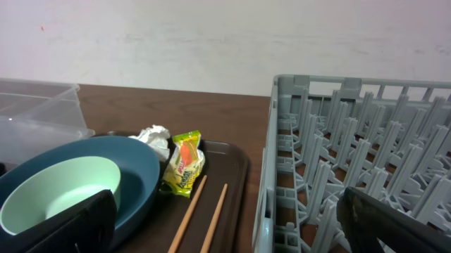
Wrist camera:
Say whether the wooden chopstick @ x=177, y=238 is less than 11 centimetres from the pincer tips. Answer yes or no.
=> no
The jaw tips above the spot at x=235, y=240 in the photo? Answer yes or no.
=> yes
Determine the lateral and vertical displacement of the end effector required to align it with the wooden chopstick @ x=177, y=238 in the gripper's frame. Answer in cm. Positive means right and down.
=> (-5.1, 15.0)
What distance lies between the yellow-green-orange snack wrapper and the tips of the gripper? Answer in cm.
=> 26.6
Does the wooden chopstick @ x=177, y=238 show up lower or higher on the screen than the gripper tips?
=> lower
